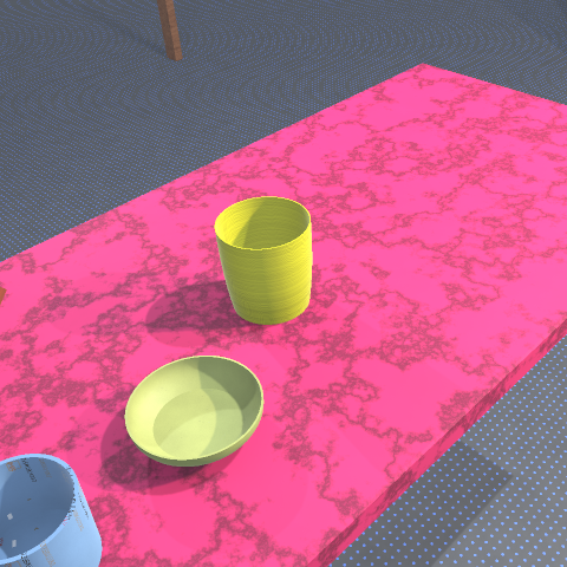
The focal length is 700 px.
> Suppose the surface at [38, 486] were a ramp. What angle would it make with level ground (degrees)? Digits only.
89
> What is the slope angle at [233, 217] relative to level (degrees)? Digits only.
89
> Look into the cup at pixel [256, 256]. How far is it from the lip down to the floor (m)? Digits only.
0.09
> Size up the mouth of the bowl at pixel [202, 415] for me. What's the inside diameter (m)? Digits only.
0.11
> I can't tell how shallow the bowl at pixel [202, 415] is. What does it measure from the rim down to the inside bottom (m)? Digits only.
0.02
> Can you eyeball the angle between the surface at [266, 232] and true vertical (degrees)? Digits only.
3
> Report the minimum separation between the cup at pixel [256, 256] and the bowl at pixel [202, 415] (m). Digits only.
0.07
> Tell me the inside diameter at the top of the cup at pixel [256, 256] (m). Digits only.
0.09
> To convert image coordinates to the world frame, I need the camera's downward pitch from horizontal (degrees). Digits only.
38
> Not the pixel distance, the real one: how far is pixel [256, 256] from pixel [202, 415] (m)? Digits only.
0.14
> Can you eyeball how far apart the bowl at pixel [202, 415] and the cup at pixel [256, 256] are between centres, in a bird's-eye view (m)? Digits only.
0.17
